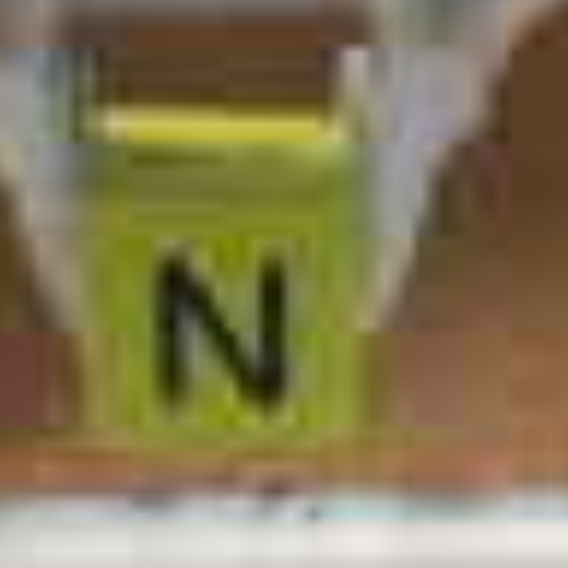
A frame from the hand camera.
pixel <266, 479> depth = 290 mm
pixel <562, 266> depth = 360 mm
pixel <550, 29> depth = 503 mm
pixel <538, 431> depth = 301 mm
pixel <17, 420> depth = 312 mm
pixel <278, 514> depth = 294 mm
